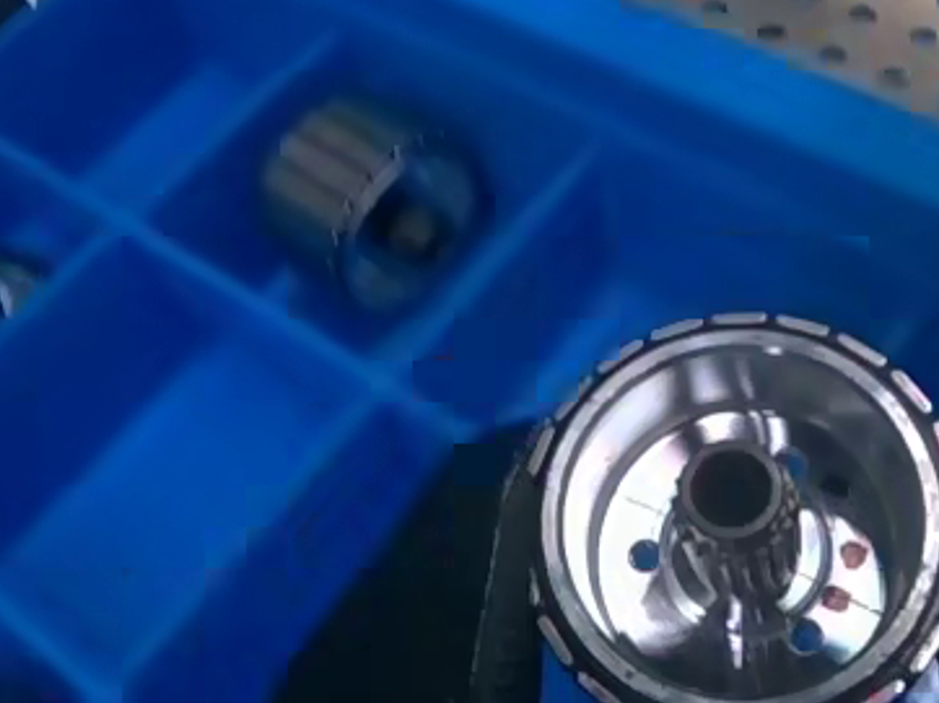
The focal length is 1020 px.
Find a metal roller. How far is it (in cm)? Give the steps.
Pixel: (374, 198)
Edge pixels: (286, 136), (450, 257)
Apparent size = sqrt((450 - 286)^2 + (257 - 136)^2) = 204 px
True size ≈ 3.5 cm
Depth = focal length * true size / apparent size = 1020 * 3.5 / 204 = 17.5 cm
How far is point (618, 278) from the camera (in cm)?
17.9
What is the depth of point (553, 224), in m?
0.161
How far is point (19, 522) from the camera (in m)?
0.168
